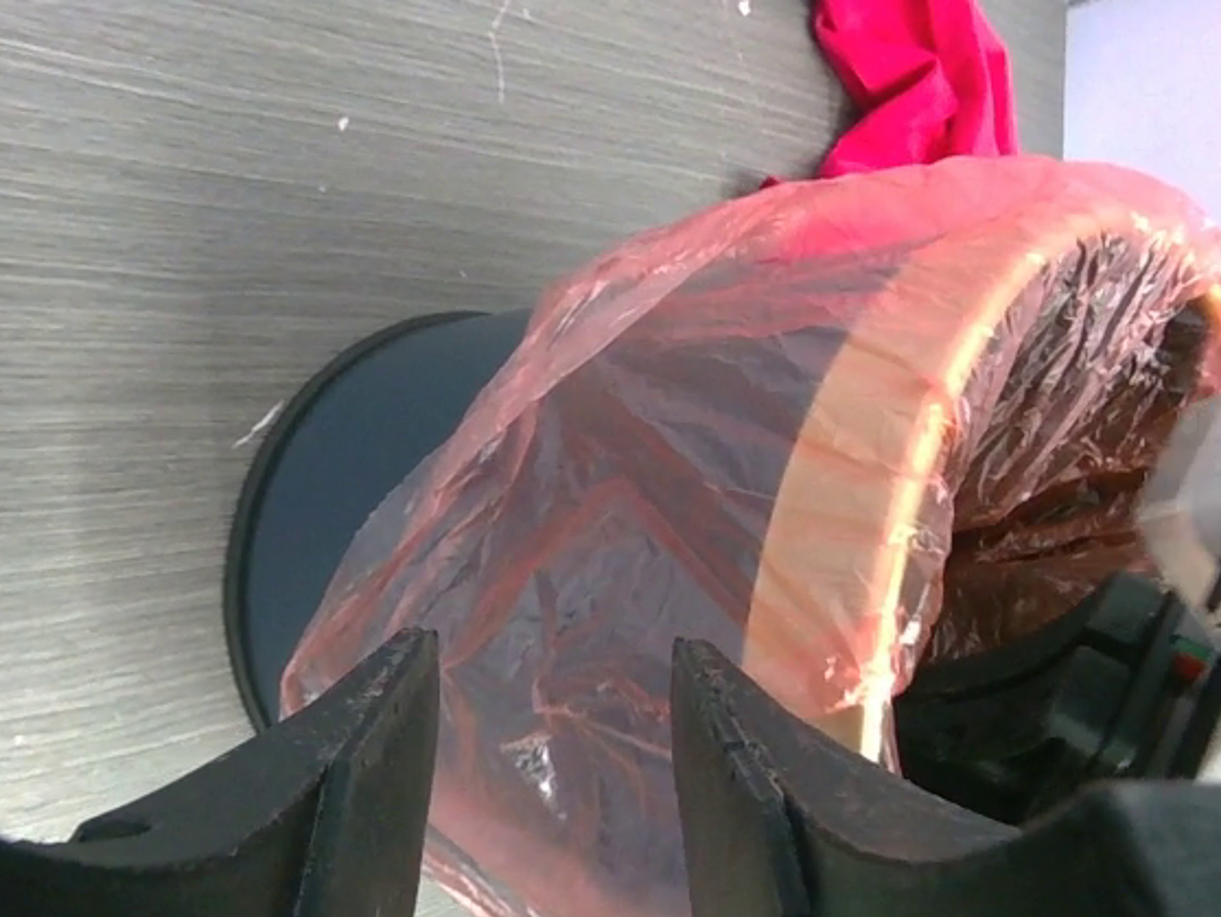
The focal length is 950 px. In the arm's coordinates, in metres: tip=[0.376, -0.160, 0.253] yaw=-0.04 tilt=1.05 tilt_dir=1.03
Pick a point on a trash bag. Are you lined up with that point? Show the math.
Trash bag: pixel (801, 449)
Spot straight below the gripper: (127, 578)
Gap right in the image ≈ 0.048 m
Gap up in the image ≈ 0.033 m
Image right, in the arm's axes = (cos(yaw), sin(yaw)) = (cos(-0.04), sin(-0.04)) = (0.999, -0.040)
Image up, in the arm's axes = (-sin(yaw), cos(yaw)) = (0.040, 0.999)
Move = gap right · image right + gap up · image up = 0.048 · (0.999, -0.040) + 0.033 · (0.040, 0.999) = (0.049, 0.031) m
Goal = tip + move = (0.376, -0.160) + (0.049, 0.031) = (0.425, -0.129) m
Distance to move = √(0.049² + 0.031²) = 0.058 m
Lined up (within 0.02 m)? 0.058 ≥ 0.02, so no
